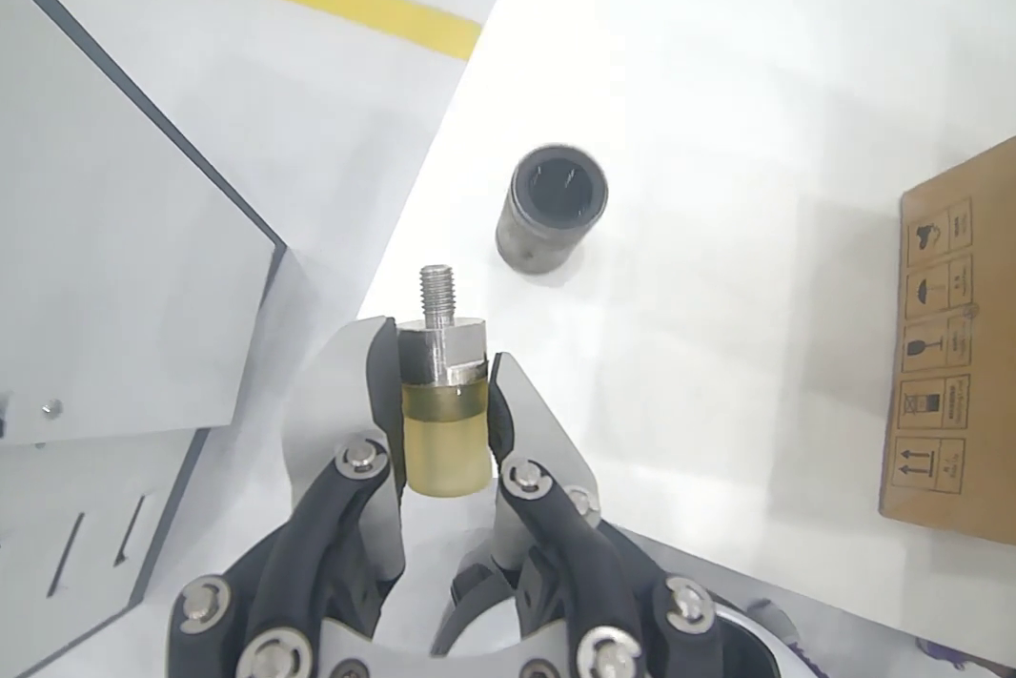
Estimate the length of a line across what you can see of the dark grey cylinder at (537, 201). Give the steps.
Actual size ≈ 4.7 cm
Opposite edges: (511, 180), (582, 237)
Apparent size = √((582 − 511)² + (237 − 180)²) = 91 px
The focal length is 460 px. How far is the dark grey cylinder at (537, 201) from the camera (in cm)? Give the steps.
Distance from the camera = focal length × actual size ÷ apparent size = 460 × 4.7 ÷ 91 = 23.8 cm
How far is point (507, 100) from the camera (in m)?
0.314
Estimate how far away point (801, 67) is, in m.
0.328
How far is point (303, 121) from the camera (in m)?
0.944
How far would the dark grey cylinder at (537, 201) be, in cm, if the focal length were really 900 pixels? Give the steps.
Distance from the camera = focal length × actual size ÷ apparent size = 900 × 4.7 ÷ 91 = 46.5 cm
